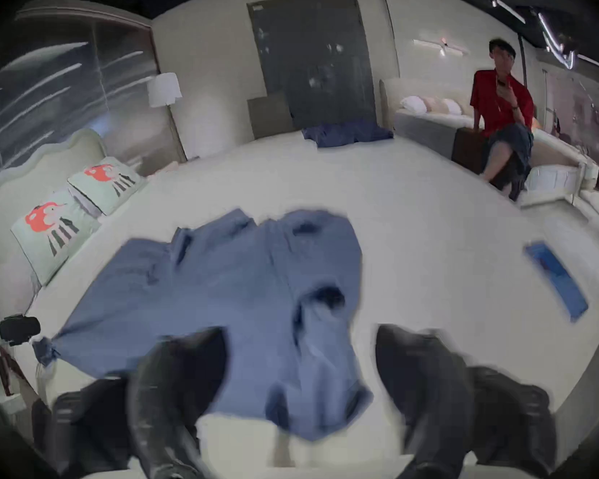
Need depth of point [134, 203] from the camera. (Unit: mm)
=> 758
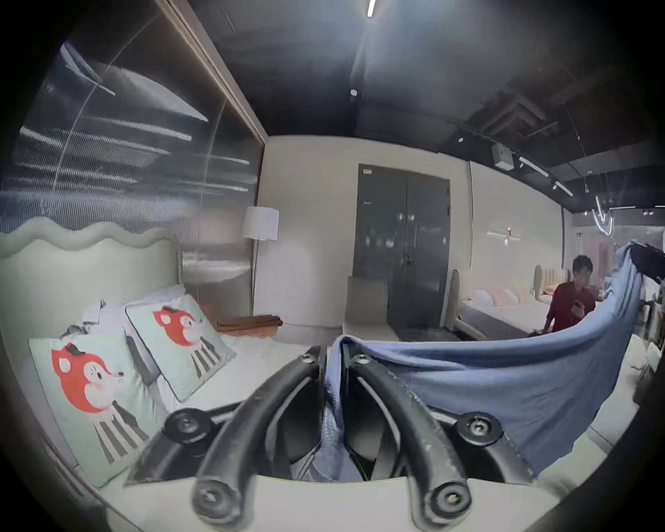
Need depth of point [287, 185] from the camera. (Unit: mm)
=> 2529
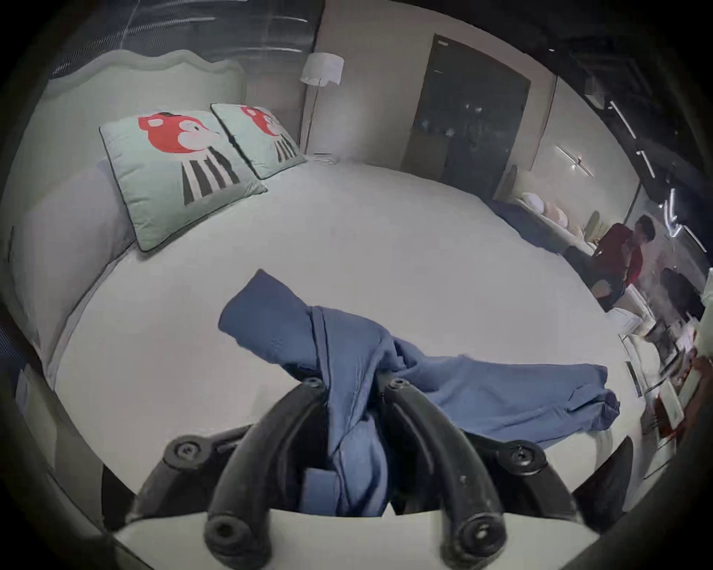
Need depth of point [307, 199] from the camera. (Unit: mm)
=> 560
